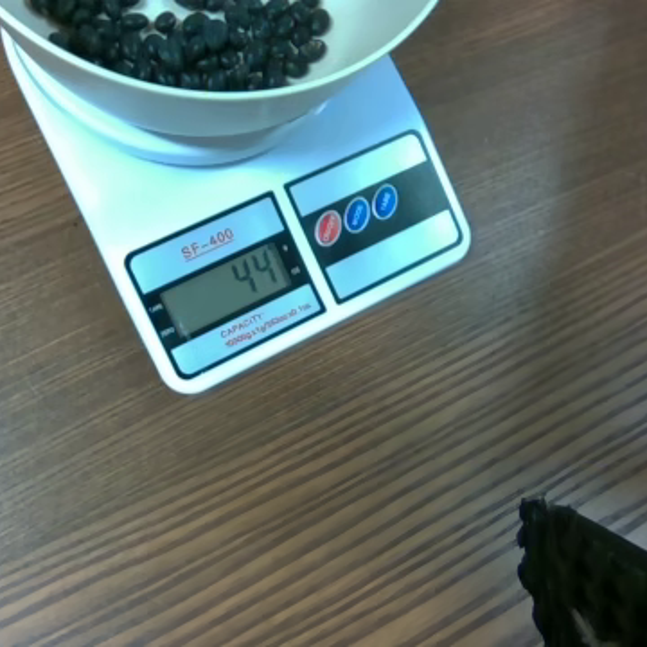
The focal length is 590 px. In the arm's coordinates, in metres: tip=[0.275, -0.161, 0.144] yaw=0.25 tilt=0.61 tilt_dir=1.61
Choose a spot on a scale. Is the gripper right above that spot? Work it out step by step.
Scale: at (387, 252)
Going straight down, the gripper lands at: (208, 453)
Offset right in the picture: about 0.075 m
Offset up in the picture: about 0.087 m
Picture right, in the arm's axes = (cos(yaw), sin(yaw)) = (cos(0.25), sin(0.25)) = (0.969, 0.247)
Picture up, in the arm's axes = (-sin(yaw), cos(yaw)) = (-0.247, 0.969)
Move = offset right * picture right + offset up * picture up = 0.075 * (0.969, 0.247) + 0.087 * (-0.247, 0.969) = (0.051, 0.103) m
New position = tip + move = (0.275, -0.161) + (0.051, 0.103) = (0.326, -0.058) m
Distance to move = sqrt(0.051^2 + 0.103^2) = 0.115 m
Lined up (within 0.02 m)? 0.115 >= 0.02, so no
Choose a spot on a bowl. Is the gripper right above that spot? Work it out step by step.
Bowl: at (209, 117)
Going straight down, the gripper lands at: (208, 453)
Offset right in the picture: about -0.007 m
Offset up in the picture: about 0.106 m
Picture right, in the arm's axes = (cos(yaw), sin(yaw)) = (cos(0.25), sin(0.25)) = (0.969, 0.247)
Picture up, in the arm's axes = (-sin(yaw), cos(yaw)) = (-0.247, 0.969)
Move = offset right * picture right + offset up * picture up = -0.007 * (0.969, 0.247) + 0.106 * (-0.247, 0.969) = (-0.033, 0.101) m
New position = tip + move = (0.275, -0.161) + (-0.033, 0.101) = (0.242, -0.060) m
Distance to move = sqrt((-0.033)^2 + 0.101^2) = 0.106 m
Lined up (within 0.02 m)? 0.106 >= 0.02, so no
